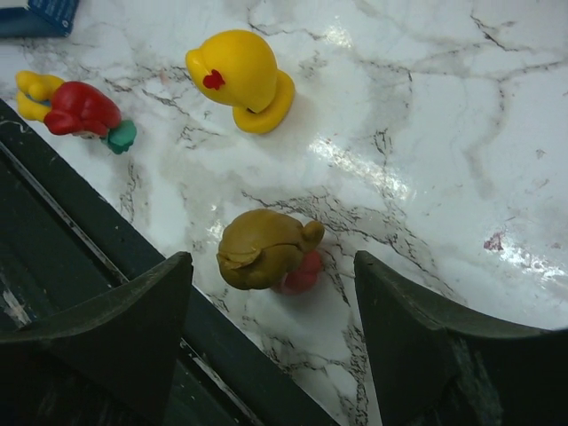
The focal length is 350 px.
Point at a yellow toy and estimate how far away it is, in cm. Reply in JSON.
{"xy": [233, 70], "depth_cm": 15.2}
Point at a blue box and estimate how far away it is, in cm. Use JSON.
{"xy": [24, 18], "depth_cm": 26.6}
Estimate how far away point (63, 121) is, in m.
0.191
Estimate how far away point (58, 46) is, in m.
0.282
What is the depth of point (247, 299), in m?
0.187
